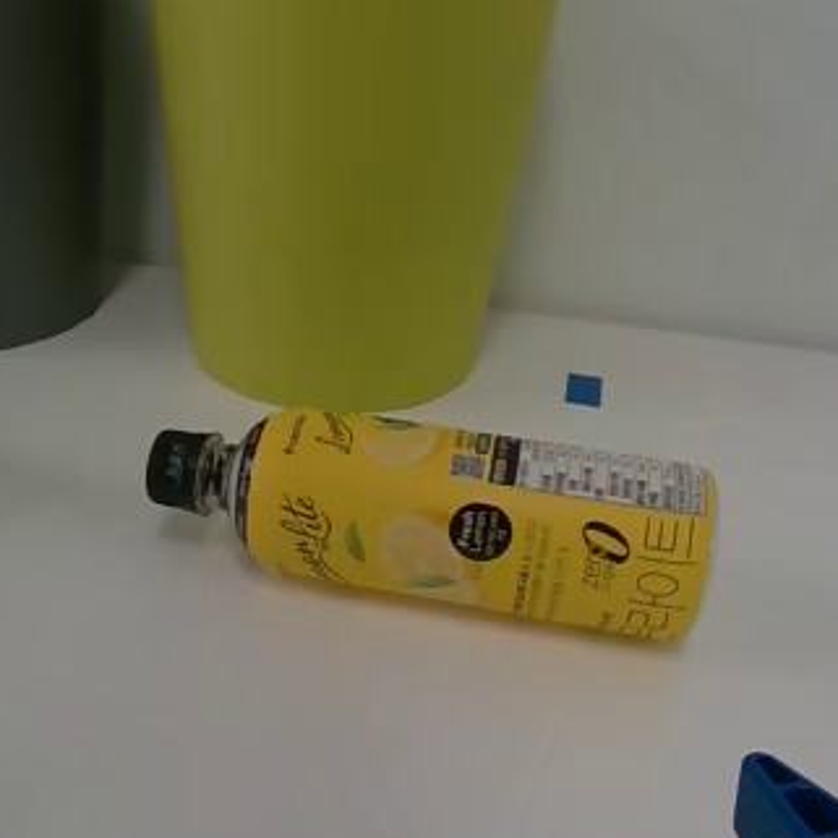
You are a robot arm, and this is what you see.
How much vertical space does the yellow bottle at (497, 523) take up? Its top is 6.5 centimetres up.
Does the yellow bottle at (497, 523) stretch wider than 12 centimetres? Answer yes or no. No.
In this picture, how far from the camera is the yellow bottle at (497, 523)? Approximately 35.1 centimetres.
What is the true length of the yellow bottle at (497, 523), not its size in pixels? Roughly 20.5 centimetres at its longest.
